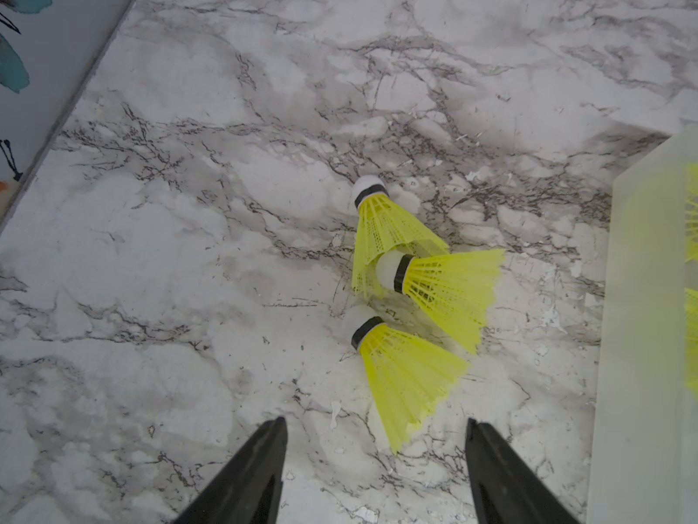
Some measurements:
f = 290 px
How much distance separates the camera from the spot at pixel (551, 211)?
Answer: Somewhere near 21.4 cm.
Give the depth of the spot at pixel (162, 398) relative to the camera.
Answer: 20.4 cm or so.
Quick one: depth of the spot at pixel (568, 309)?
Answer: The spot at pixel (568, 309) sits about 19.5 cm away.
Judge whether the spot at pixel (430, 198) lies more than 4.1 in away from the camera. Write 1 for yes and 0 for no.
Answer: 1
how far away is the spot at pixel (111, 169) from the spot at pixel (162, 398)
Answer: Somewhere around 17.1 cm.
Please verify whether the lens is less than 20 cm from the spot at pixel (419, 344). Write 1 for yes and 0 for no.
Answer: 1
